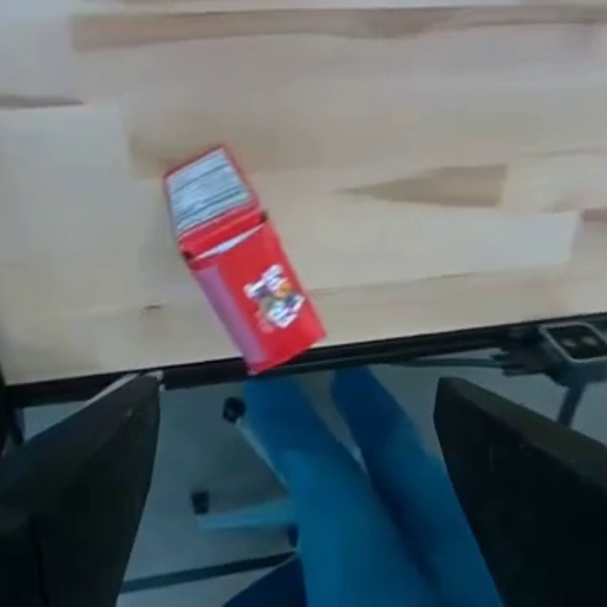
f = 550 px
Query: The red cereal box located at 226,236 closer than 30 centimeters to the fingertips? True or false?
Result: True.
